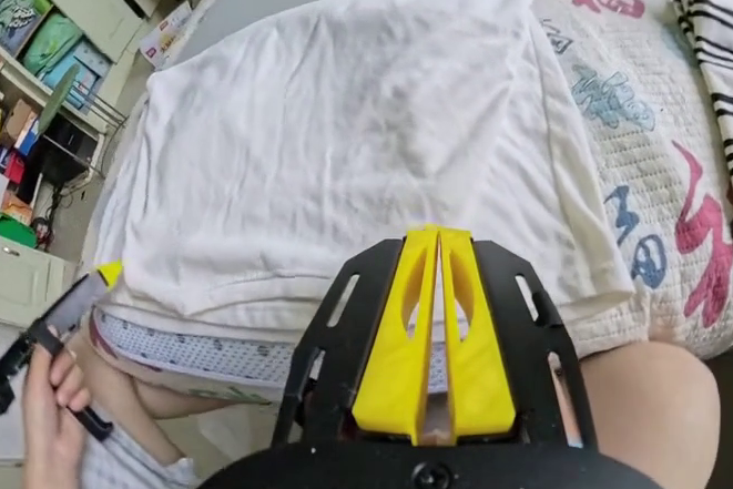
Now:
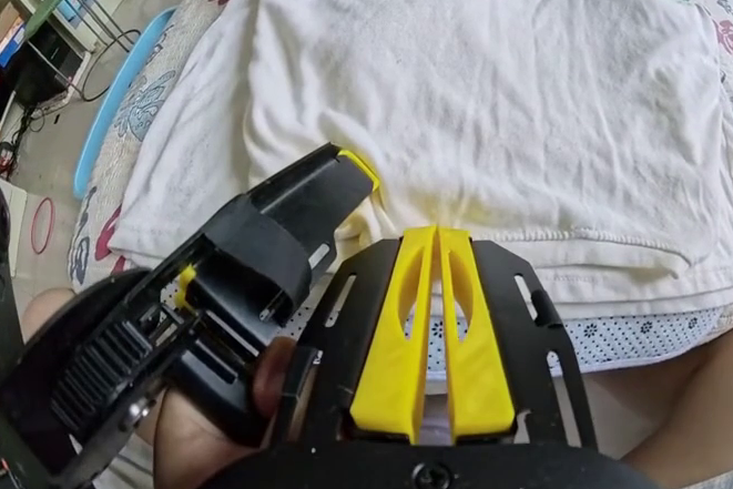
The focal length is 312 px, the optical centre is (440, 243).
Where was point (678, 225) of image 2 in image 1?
hidden
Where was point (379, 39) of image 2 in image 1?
[185, 150]
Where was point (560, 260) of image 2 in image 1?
[265, 299]
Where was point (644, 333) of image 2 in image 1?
hidden
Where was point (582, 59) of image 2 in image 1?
[322, 107]
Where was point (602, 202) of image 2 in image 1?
[309, 243]
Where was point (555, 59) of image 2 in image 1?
[296, 119]
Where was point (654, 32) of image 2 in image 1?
[401, 42]
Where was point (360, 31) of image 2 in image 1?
[178, 147]
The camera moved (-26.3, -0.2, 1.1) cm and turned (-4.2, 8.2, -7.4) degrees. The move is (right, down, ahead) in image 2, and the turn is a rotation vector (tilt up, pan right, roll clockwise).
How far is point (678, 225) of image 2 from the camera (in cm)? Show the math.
Match in image 1: hidden, so can't triangulate
Depth ≈ 21.1 cm
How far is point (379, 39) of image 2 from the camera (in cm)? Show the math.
Match in image 1: (185, 150)
Lens distortion: too large to triangulate
Depth ≈ 21.5 cm
